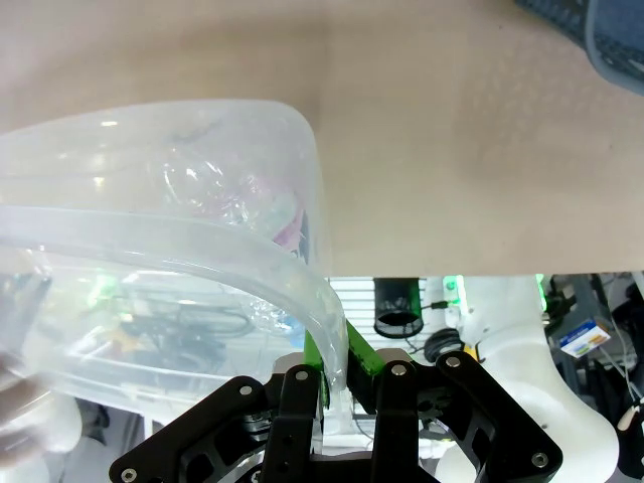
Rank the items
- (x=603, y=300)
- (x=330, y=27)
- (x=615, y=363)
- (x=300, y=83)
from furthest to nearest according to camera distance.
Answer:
1. (x=615, y=363)
2. (x=603, y=300)
3. (x=300, y=83)
4. (x=330, y=27)

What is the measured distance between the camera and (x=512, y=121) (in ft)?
0.85

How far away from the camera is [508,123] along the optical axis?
10.27 inches

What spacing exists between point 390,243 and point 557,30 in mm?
255

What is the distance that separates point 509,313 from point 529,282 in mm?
68

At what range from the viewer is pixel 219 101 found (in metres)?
0.26

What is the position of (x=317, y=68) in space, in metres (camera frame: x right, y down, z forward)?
(-0.004, -0.133, 0.247)

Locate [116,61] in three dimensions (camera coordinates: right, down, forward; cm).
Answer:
(-17.2, -15.6, 24.2)

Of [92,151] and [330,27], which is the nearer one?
[330,27]

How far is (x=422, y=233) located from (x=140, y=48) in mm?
307

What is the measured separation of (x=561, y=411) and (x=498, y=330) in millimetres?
148

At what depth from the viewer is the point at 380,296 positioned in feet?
1.89

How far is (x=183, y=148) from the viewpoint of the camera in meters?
0.27

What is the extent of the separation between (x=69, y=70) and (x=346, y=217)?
0.30 m

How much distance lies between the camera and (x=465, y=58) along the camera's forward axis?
229mm

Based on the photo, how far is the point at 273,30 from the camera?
0.745 feet

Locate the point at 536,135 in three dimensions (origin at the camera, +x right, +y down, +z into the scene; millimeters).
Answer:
(182, -97, 263)

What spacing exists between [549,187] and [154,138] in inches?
14.02

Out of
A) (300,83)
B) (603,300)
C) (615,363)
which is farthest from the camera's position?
(615,363)

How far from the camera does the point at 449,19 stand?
0.21 metres

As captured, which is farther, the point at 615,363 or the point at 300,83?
the point at 615,363

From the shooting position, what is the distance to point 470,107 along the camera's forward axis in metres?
0.26
